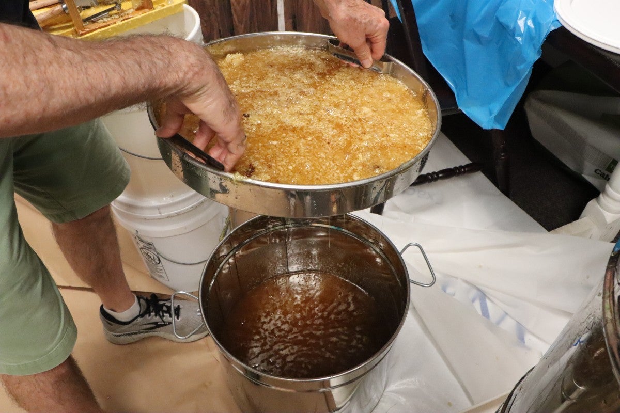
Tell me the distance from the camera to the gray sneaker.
159.5 cm
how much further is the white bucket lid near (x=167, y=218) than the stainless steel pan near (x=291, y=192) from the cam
54.5 cm
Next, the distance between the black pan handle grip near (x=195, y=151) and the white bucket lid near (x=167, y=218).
54.8 cm
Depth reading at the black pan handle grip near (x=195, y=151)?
97.7 cm
